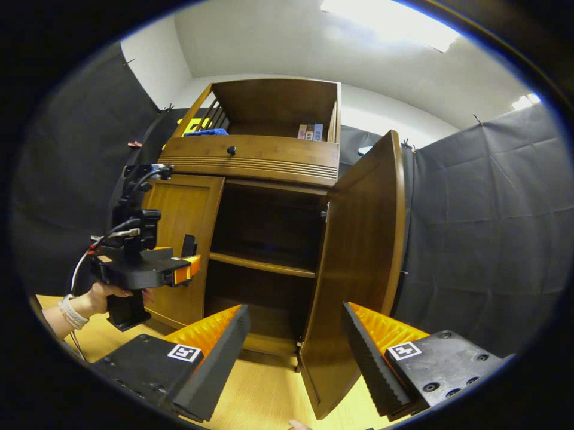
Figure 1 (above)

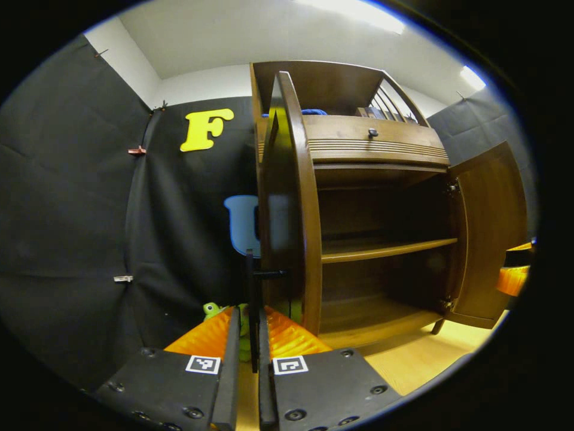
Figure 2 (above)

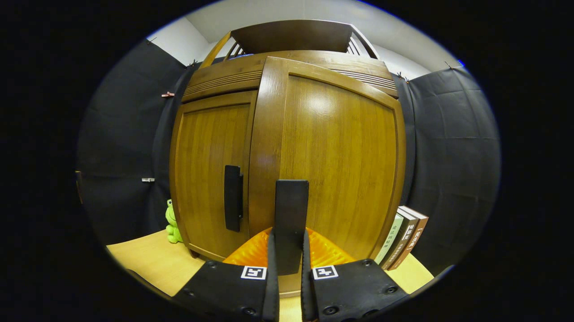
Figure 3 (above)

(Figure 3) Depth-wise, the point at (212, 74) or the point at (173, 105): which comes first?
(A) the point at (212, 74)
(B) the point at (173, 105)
(A) the point at (212, 74)
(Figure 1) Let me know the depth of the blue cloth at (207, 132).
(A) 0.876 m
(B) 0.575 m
(B) 0.575 m
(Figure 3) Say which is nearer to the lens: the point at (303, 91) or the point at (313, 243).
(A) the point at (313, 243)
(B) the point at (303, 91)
(A) the point at (313, 243)
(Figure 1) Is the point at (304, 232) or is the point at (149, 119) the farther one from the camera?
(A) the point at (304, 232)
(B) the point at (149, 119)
(B) the point at (149, 119)
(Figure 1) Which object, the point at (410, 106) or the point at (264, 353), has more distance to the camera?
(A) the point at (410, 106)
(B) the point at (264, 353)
(A) the point at (410, 106)
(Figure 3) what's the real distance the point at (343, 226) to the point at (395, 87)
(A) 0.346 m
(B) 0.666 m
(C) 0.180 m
(A) 0.346 m
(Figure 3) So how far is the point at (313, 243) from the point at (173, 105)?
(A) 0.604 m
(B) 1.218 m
(B) 1.218 m
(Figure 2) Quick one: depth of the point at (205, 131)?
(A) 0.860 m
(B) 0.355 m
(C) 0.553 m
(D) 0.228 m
(A) 0.860 m
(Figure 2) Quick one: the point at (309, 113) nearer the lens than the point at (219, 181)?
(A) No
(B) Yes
(B) Yes
